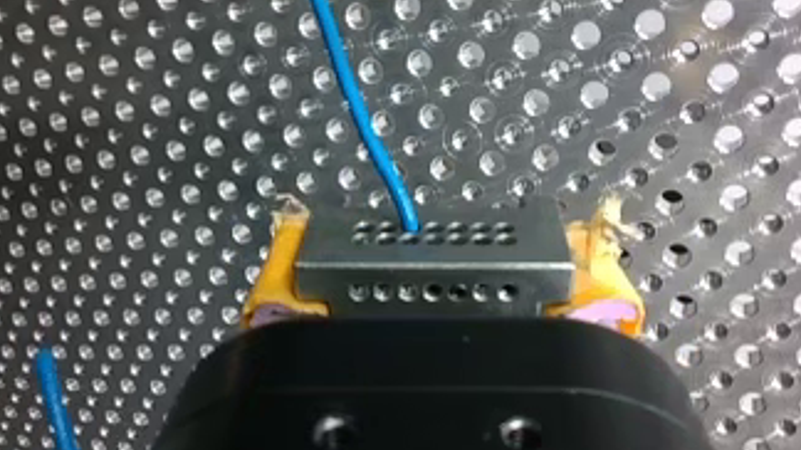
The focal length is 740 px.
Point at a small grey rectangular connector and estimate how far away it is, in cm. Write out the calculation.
Location: (485, 265)
Edges: (300, 257), (569, 257)
Span in the image = 569 - 300 = 269 px
True span ≈ 4.2 cm
Depth = focal length × true span / span in the image = 740 × 4.2 / 269 = 11.6 cm
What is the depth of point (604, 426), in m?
0.07
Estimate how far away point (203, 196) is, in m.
0.33
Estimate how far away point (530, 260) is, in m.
0.11
